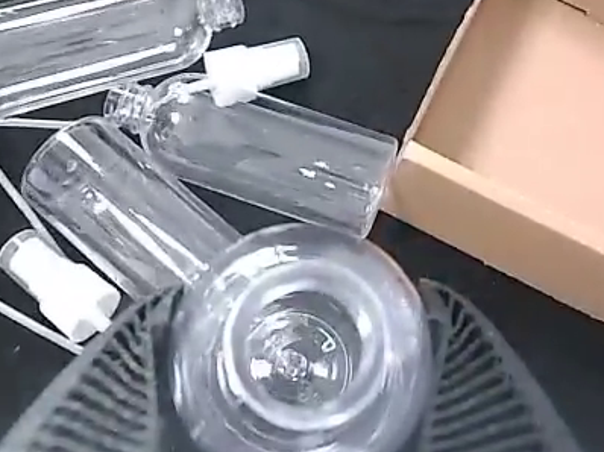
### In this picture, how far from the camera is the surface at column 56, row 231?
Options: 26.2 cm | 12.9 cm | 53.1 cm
26.2 cm

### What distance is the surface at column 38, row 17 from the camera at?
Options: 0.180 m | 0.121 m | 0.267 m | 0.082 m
0.267 m

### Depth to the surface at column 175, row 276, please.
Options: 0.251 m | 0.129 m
0.251 m

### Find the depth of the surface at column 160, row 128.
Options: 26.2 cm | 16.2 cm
26.2 cm

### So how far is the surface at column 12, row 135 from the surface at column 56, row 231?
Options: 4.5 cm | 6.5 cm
4.5 cm

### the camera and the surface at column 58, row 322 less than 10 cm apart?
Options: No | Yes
No

